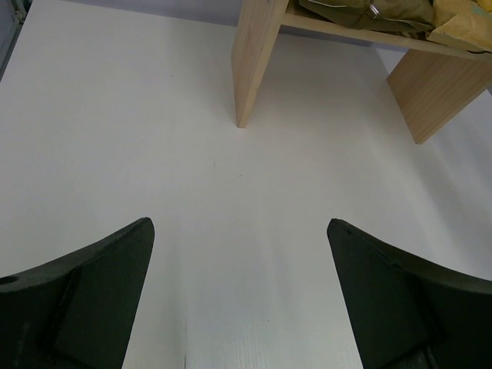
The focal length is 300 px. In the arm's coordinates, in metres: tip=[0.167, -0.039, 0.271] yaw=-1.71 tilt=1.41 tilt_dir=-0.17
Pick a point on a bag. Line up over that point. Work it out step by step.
Bag: at (387, 15)
Where the gripper would land: (198, 309)
Error right in the picture ≈ 0.173 m
Error up in the picture ≈ 0.294 m
Picture right, in the arm's axes = (cos(yaw), sin(yaw)) = (cos(-1.71), sin(-1.71)) = (-0.139, -0.990)
Picture up, in the arm's axes = (-sin(yaw), cos(yaw)) = (0.990, -0.139)
Move = error right * picture right + error up * picture up = 0.173 * (-0.139, -0.990) + 0.294 * (0.990, -0.139) = (0.267, -0.212) m
Goal = tip + move = (0.167, -0.039) + (0.267, -0.212) = (0.434, -0.251) m
Distance to move = sqrt(0.267^2 + (-0.212)^2) = 0.341 m
Lined up to begin with (within 0.02 m)? 0.341 >= 0.02, so no
